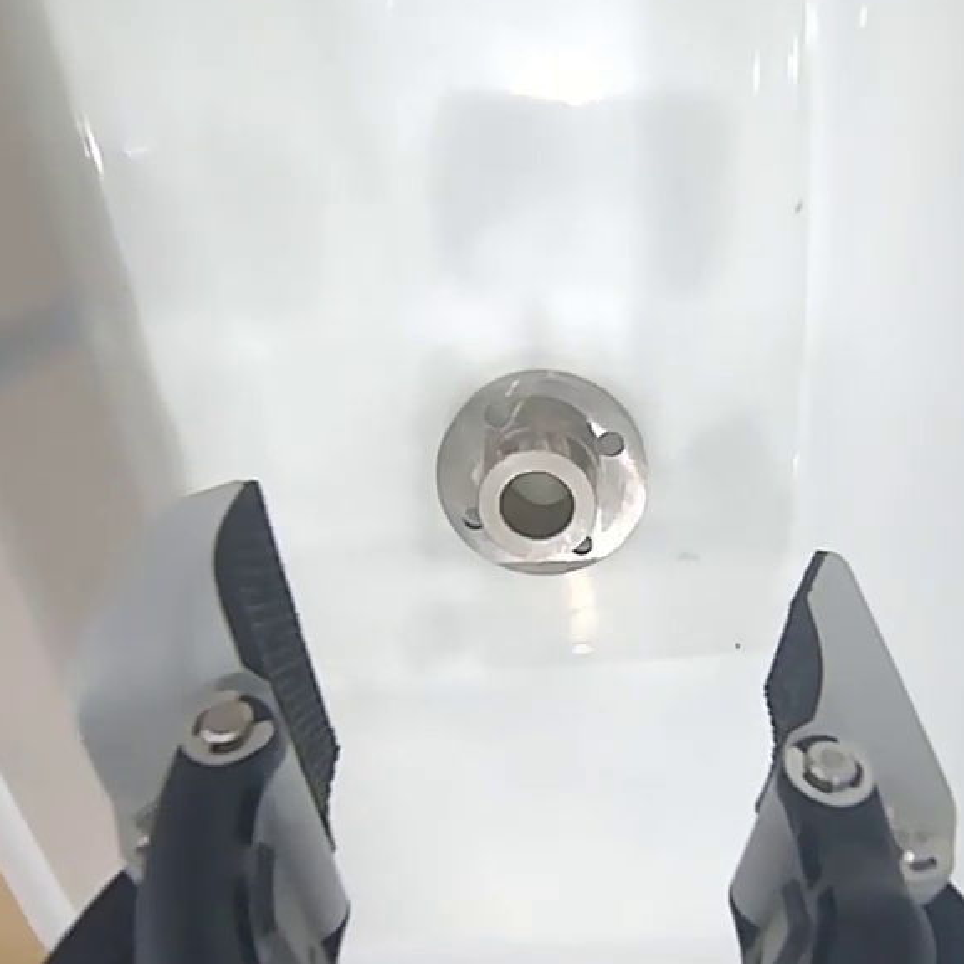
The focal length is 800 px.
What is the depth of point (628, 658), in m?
0.246
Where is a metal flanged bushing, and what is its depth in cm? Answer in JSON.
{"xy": [539, 462], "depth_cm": 19.3}
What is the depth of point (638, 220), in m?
0.188
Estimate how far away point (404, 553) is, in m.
0.235
